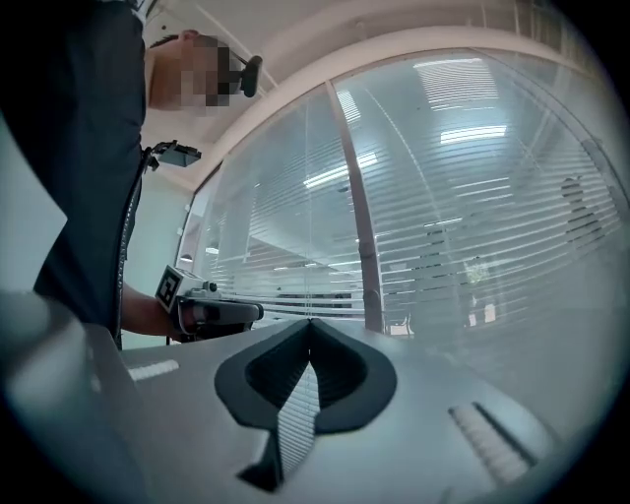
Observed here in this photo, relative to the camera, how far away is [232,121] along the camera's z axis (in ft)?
4.872

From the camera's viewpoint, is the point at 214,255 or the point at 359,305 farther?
the point at 214,255

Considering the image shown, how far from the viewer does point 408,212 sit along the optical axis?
11.43 inches

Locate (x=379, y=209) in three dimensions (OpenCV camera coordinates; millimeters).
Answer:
(157, -91, 329)

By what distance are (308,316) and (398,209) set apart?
1.144 feet

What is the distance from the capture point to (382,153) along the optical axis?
366 mm

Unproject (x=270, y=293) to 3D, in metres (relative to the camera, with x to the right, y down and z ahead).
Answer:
(-0.143, 0.154, 0.471)

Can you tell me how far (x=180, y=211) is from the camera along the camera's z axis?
1.307 meters

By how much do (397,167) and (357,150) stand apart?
0.485 feet

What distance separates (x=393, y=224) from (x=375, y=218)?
0.045 meters

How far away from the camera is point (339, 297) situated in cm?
35.0

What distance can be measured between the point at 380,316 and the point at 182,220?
6.366 feet

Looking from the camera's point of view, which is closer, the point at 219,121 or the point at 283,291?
the point at 283,291

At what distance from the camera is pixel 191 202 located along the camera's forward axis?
1412 millimetres

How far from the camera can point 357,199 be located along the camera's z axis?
1.192 ft

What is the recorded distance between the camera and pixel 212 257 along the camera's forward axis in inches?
29.20

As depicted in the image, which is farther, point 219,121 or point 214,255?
point 219,121

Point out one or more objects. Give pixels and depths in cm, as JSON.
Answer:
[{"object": "post", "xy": [366, 247], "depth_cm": 32.3}]
